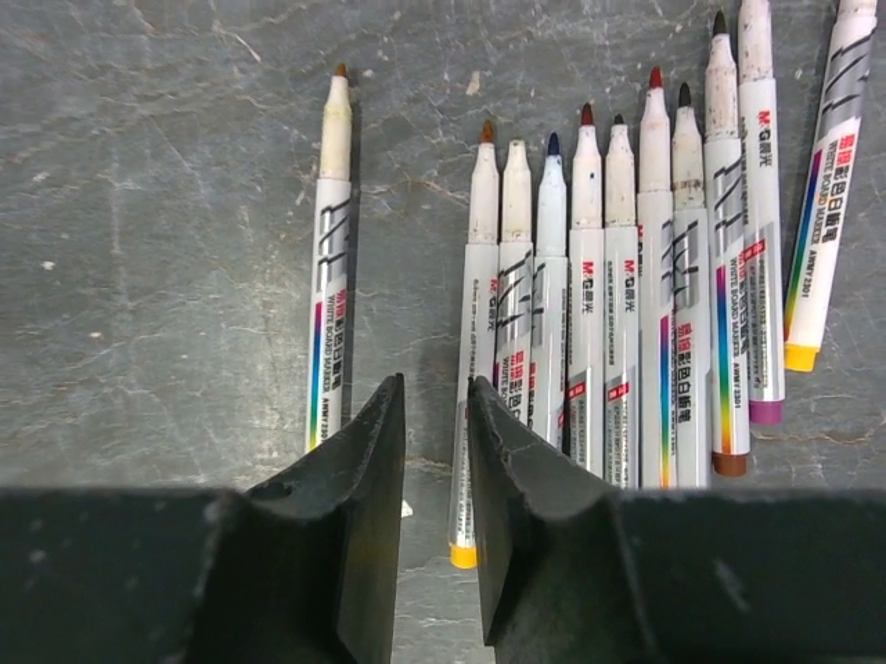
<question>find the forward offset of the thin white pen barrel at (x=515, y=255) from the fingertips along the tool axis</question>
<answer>3.6 centimeters.</answer>
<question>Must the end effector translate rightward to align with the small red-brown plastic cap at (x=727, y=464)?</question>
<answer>Yes.</answer>
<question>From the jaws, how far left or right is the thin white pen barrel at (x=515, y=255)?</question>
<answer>2.3 centimeters right.</answer>
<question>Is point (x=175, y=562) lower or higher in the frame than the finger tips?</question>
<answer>Lower.</answer>
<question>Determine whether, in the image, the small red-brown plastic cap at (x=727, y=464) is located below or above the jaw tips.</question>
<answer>Below.</answer>
